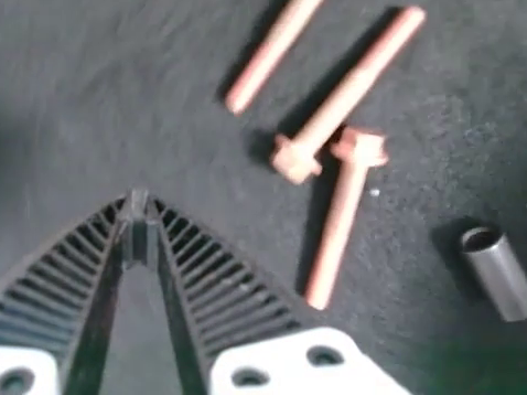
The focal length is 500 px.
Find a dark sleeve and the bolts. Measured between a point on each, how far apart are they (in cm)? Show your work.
Dark sleeve: at (496, 271), depth ≈ 18.6 cm
Bolts: at (299, 14), depth ≈ 17.6 cm
Difference across the image ≈ 12.0 cm
Depth difference = 18.6 − 17.6 = 1.0 cm
Total distance = √(difference across the image² + depth difference²) = √(12.0² + 1.0²) = 12.0 cm
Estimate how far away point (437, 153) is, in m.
0.19
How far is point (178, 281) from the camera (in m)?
0.10
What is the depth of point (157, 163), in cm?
19.6
